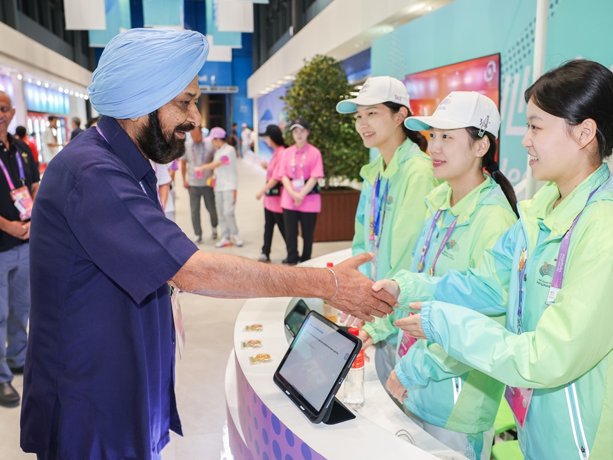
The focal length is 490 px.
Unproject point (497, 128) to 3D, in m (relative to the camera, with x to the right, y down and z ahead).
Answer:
(0.78, -0.42, 1.97)

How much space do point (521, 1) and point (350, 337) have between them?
3.70 metres

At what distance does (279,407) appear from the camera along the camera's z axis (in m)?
1.40

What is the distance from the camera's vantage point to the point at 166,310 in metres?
1.40

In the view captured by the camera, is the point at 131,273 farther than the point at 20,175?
No

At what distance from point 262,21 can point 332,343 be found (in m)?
27.5

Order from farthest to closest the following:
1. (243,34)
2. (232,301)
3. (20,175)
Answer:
1. (243,34)
2. (232,301)
3. (20,175)

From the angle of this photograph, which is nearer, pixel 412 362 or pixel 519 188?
pixel 412 362

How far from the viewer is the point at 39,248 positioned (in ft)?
3.93

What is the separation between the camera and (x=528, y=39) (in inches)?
149

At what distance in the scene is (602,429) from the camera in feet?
3.81

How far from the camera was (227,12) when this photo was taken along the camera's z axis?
1159cm

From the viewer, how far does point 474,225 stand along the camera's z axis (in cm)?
176

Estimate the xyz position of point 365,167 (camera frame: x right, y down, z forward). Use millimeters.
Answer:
(345, -367, 2839)

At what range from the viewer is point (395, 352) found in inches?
90.5

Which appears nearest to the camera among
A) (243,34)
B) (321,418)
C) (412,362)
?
(321,418)

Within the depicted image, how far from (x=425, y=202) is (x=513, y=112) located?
235 centimetres

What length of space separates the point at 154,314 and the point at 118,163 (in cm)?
40

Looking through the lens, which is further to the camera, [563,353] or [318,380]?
[318,380]

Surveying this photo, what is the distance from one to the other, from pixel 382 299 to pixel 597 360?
0.65 meters

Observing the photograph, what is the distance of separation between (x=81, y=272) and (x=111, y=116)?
1.37 feet

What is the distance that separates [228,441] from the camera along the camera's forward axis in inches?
88.9

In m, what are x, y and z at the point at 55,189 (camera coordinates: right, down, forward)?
(-0.59, -0.10, 1.16)
